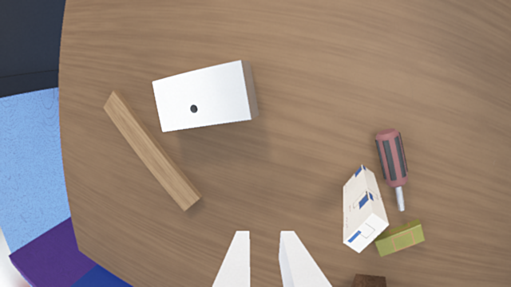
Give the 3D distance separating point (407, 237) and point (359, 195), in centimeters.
Roughly 10.7 cm
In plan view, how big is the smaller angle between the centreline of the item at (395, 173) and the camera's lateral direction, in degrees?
Roughly 69°
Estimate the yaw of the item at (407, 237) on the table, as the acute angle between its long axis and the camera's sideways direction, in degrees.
Roughly 29°
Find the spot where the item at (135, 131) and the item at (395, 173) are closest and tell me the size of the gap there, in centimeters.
Roughly 21.4 cm
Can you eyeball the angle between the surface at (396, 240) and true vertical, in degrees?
Roughly 89°
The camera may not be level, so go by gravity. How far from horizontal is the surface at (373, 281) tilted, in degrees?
Roughly 90°
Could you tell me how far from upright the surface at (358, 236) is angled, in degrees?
Roughly 89°
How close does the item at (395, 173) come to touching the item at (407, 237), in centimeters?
Roughly 2.7 cm
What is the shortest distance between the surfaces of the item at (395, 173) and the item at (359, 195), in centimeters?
Roughly 0.9 cm
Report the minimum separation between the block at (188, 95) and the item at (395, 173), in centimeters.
Roughly 12.0 cm
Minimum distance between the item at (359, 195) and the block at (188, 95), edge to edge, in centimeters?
Roughly 11.8 cm
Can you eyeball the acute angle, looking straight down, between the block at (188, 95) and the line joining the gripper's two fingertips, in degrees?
Roughly 12°
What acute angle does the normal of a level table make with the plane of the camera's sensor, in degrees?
Roughly 67°
